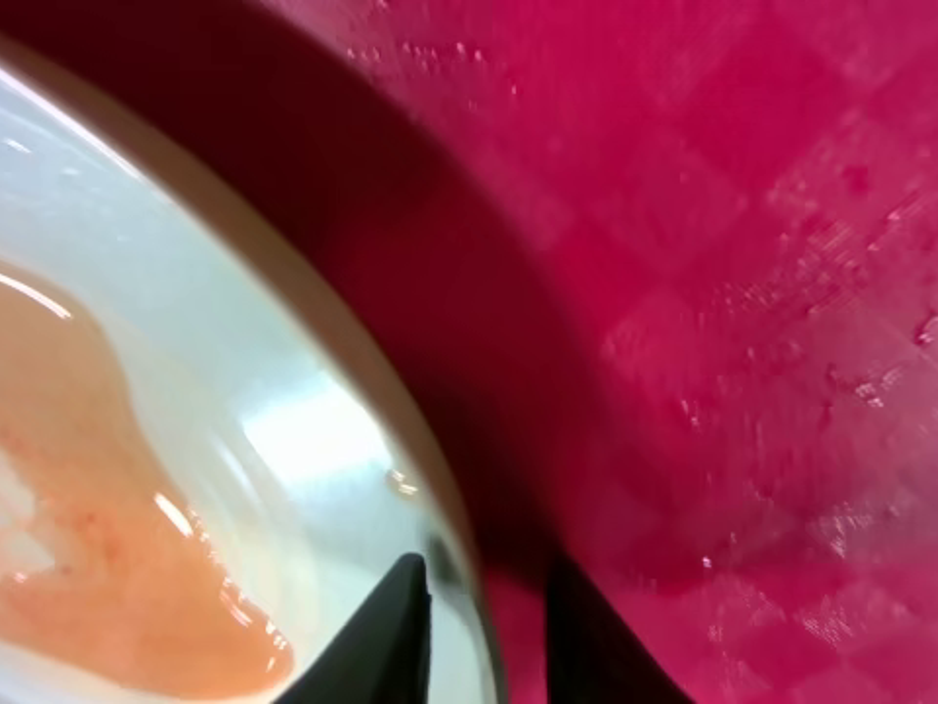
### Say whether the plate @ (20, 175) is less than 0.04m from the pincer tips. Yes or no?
no

